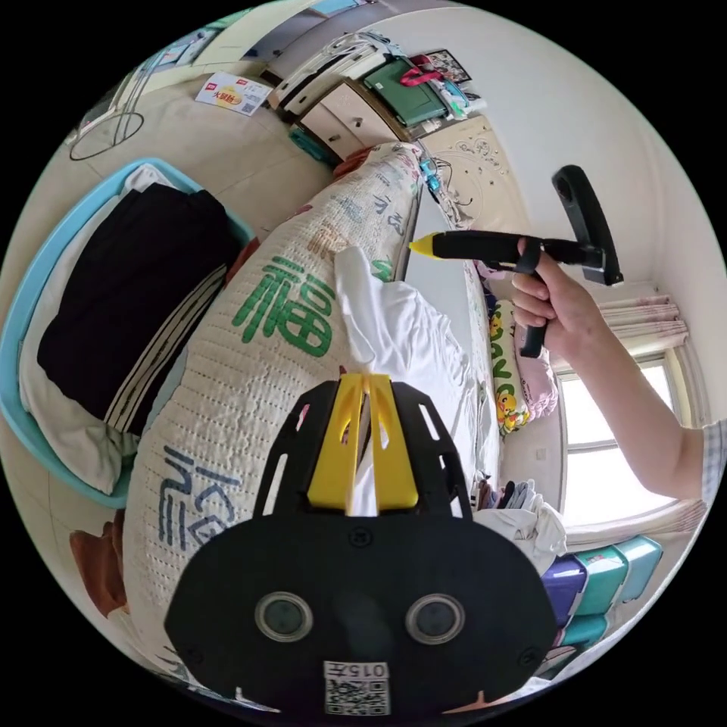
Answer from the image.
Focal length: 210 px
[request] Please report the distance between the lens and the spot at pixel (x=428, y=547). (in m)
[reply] 0.042
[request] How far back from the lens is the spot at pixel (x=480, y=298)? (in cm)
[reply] 126.3
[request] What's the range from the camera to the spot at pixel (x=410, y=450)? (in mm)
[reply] 76
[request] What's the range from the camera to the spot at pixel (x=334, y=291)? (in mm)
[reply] 221
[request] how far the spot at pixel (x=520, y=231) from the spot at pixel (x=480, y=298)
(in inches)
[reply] 34.4
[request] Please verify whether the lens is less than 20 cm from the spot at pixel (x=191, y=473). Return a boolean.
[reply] True
